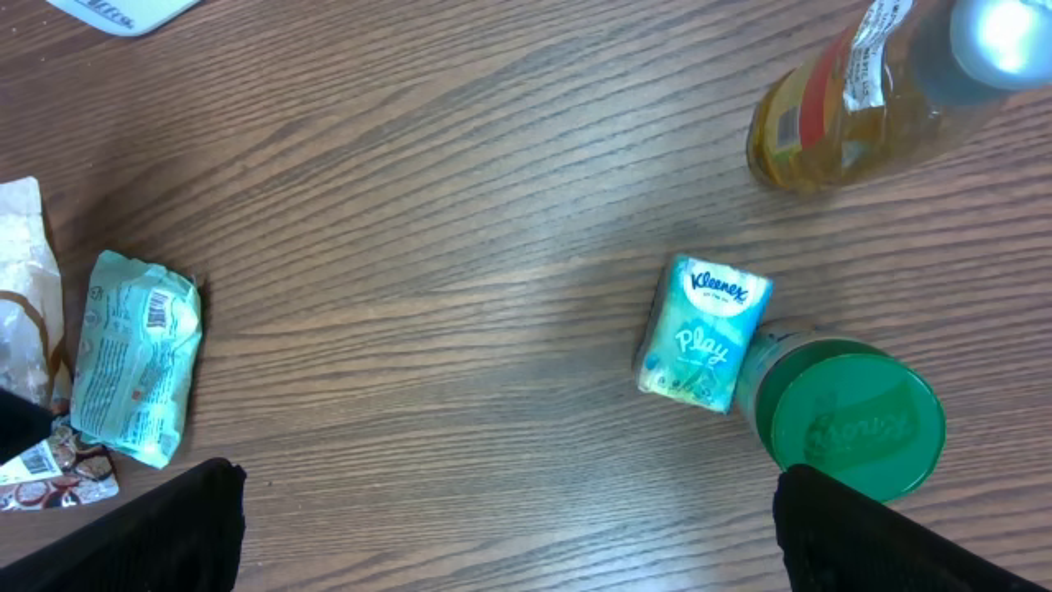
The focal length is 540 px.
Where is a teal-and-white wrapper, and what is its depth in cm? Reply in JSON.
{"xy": [710, 301], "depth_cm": 26.6}
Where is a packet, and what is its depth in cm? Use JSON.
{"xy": [140, 334], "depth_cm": 33.9}
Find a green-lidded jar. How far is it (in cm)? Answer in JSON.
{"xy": [842, 410], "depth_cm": 21.4}
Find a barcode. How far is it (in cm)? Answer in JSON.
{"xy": [791, 117], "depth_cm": 21.9}
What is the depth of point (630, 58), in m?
0.287
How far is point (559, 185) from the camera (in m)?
0.301
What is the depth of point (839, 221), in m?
0.279
